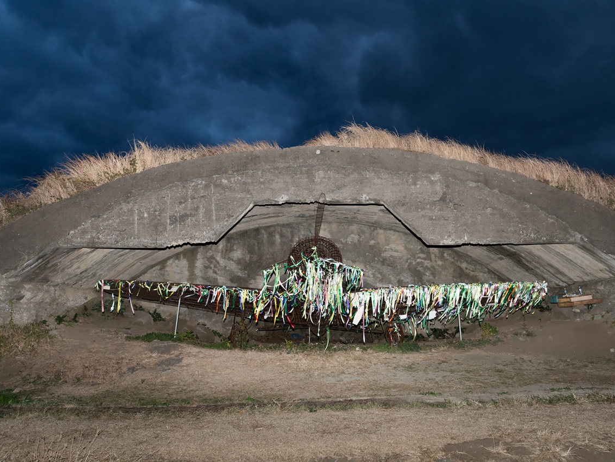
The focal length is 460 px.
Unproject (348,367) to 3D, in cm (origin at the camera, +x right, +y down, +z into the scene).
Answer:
(62, 206, 689)

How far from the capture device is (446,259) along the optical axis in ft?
31.6

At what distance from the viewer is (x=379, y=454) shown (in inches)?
148

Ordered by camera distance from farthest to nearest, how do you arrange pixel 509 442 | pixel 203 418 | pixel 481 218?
1. pixel 481 218
2. pixel 203 418
3. pixel 509 442

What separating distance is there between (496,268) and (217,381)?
610cm

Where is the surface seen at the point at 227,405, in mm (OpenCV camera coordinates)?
(-907, 1979, 5174)

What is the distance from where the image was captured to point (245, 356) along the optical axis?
744 centimetres

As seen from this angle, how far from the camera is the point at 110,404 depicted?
5.34m

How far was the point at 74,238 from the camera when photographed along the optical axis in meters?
7.23

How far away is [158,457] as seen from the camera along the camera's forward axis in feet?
12.5

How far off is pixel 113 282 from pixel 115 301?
1.25m

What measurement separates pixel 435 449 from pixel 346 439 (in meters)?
0.78

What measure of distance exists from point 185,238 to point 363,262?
154 inches

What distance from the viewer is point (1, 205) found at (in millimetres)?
7959

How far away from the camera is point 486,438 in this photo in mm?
4013

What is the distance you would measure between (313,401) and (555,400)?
270cm

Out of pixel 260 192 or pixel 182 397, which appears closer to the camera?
pixel 182 397

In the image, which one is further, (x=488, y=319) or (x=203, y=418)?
(x=488, y=319)

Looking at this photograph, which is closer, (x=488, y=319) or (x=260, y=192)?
(x=260, y=192)

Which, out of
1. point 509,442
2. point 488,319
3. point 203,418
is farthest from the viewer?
point 488,319

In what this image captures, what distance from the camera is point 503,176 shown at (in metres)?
7.93

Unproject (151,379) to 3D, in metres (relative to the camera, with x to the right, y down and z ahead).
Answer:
(-2.18, 2.08, 6.38)

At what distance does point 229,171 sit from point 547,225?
17.6 ft
